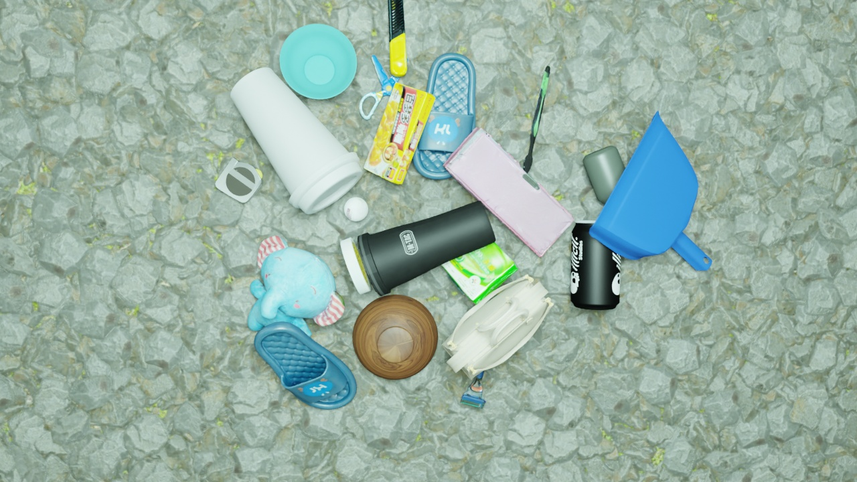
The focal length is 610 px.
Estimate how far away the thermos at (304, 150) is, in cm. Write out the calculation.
Edges: (233, 88), (341, 197)
True size across the line of sight: about 24.6 cm
Size in pixels = sqrt((341 - 233)^2 + (197 - 88)^2) = 153 px
Depth = focal length * true size / size in pixels = 610 * 24.6 / 153 = 98.1 cm
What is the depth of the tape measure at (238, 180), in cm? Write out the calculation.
Edges: (222, 170), (256, 191)
True size across the line of sight: about 6.7 cm
Size in pixels = sqrt((256 - 222)^2 + (191 - 170)^2) = 40 px
Depth = focal length * true size / size in pixels = 610 * 6.7 / 40 = 102.2 cm
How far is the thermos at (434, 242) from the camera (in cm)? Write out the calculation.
Edges: (364, 267), (491, 225)
True size across the line of sight: about 21.7 cm
Size in pixels = sqrt((491 - 364)^2 + (267 - 225)^2) = 134 px
Depth = focal length * true size / size in pixels = 610 * 21.7 / 134 = 98.8 cm
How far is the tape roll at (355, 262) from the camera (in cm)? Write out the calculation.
Edges: (344, 239), (364, 294)
True size across the line of sight: about 9.6 cm
Size in pixels = sqrt((364 - 344)^2 + (294 - 239)^2) = 59 px
Depth = focal length * true size / size in pixels = 610 * 9.6 / 59 = 99.3 cm
